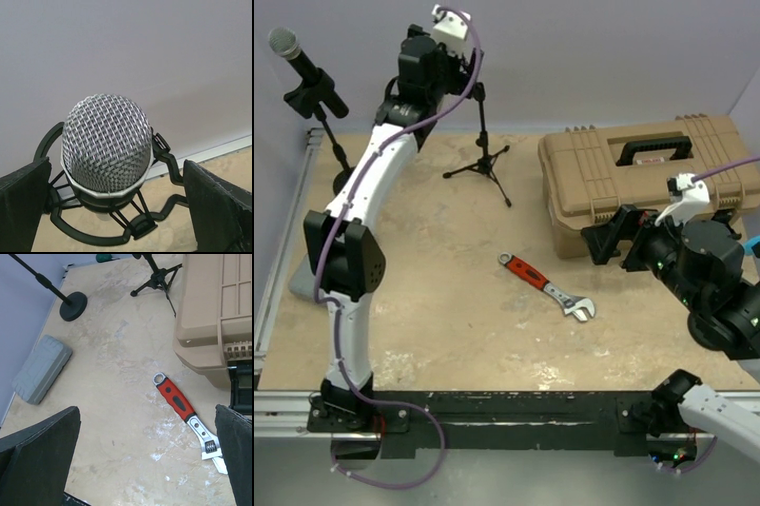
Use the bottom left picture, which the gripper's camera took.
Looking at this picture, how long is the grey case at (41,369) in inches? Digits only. 7.8
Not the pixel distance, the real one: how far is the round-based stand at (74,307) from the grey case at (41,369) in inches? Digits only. 9.3
